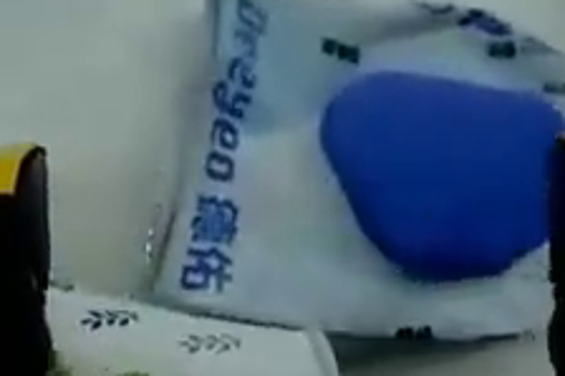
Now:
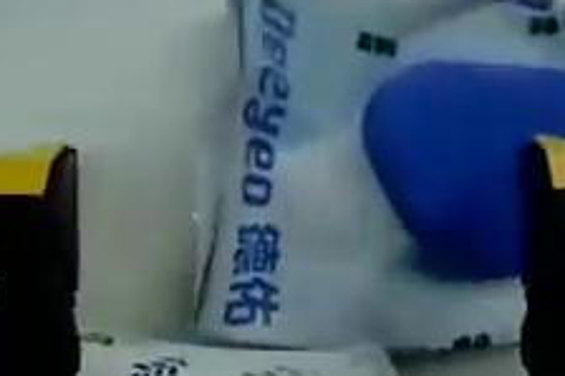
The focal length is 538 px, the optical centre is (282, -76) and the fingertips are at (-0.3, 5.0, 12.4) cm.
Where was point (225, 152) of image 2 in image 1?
[192, 131]
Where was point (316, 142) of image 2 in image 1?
[278, 132]
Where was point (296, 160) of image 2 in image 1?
[258, 145]
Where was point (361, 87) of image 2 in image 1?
[323, 88]
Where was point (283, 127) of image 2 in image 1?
[248, 113]
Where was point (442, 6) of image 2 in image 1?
[404, 23]
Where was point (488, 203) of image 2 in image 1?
[439, 205]
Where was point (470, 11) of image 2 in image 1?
[431, 30]
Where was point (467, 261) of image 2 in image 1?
[416, 257]
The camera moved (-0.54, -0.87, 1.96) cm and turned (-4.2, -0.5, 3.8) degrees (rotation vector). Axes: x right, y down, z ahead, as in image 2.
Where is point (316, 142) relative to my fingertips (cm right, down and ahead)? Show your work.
Same point in image 1: (278, 132)
Lens distortion: large, but it has little effect on this depth
Corrected for the turn = (278, 132) rotated by (4.2, 0.5, -3.8) degrees = (295, 88)
Disparity in y = 88 − 142 = -54 px
Pixels from centre = 88 − (-76) = 164 px
Depth = (focal length × move down − pixels from centre × move ahead) / disparity = (538 × (-0.87) − 164 × 1.96) / (-54) = (-468.06 − 321.44) / (-54) = -789.5 / (-54) = 14.6 cm
Right of the camera ≈ 1.0 cm
Down from the camera ≈ 6.3 cm
Offset = (right, down, depth) − fingertips = (1.0, 6.3, 14.6) − (-0.3, 5.0, 12.4) = (1.3, 1.3, 2.2) cm
If I closed now, would that point be between the fingertips? no
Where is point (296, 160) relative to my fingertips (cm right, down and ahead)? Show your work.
Same point in image 1: (258, 145)
Lens distortion: large, but it has little effect on this depth
Corrected for the turn = (258, 145) rotated by (4.2, 0.5, -3.8) degrees = (276, 101)
Disparity in y = 101 − 160 = -59 px
Pixels from centre = 101 − (-76) = 177 px
Depth = (focal length × move down − pixels from centre × move ahead) / disparity = (538 × (-0.87) − 177 × 1.96) / (-59) = (-468.06 − 346.92) / (-59) = -814.98 / (-59) = 13.8 cm
Right of the camera ≈ 0.4 cm
Down from the camera ≈ 6.5 cm
Offset = (right, down, depth) − fingertips = (0.4, 6.5, 13.8) − (-0.3, 5.0, 12.4) = (0.7, 1.5, 1.4) cm
If I closed now, would that point be between the fingertips? maybe
